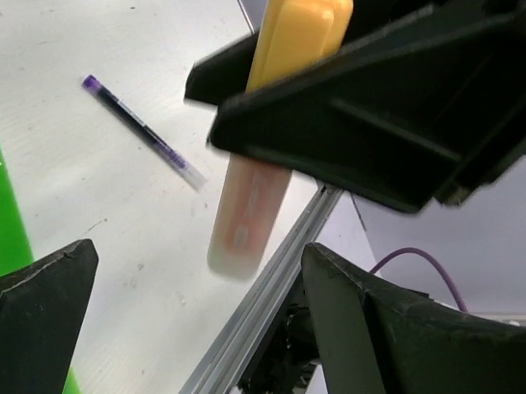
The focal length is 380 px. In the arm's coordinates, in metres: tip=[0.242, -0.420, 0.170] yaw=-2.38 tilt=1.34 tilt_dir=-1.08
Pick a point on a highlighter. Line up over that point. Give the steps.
Highlighter: at (309, 10)
Where the gripper would land: (30, 282)
Gap right in the image ≈ -0.031 m (measured parallel to the ground, though from here the point appears right of the landing spot)
Gap up in the image ≈ 0.049 m
Image right, in the arm's axes = (cos(yaw), sin(yaw)) = (cos(-2.38), sin(-2.38)) = (-0.724, -0.690)
Image up, in the arm's axes = (-sin(yaw), cos(yaw)) = (0.690, -0.724)
Move = gap right × image right + gap up × image up = -0.031 × (-0.724, -0.690) + 0.049 × (0.690, -0.724) = (0.056, -0.014) m
New position = tip + move = (0.242, -0.420) + (0.056, -0.014) = (0.298, -0.434) m
Distance to move = √(0.056² + (-0.014)²) = 0.058 m
Lined up already (within 0.02 m)? 0.058 ≥ 0.02, so no
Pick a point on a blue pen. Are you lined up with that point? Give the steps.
Blue pen: at (93, 85)
Where the gripper would land: (30, 282)
Gap right in the image ≈ 0.019 m
Gap up in the image ≈ 0.155 m
Image right, in the arm's axes = (cos(yaw), sin(yaw)) = (cos(-2.38), sin(-2.38)) = (-0.724, -0.690)
Image up, in the arm's axes = (-sin(yaw), cos(yaw)) = (0.690, -0.724)
Move = gap right × image right + gap up × image up = 0.019 × (-0.724, -0.690) + 0.155 × (0.690, -0.724) = (0.093, -0.125) m
New position = tip + move = (0.242, -0.420) + (0.093, -0.125) = (0.335, -0.545) m
Distance to move = √(0.093² + (-0.125)²) = 0.156 m
Lined up (within 0.02 m)? 0.156 ≥ 0.02, so no
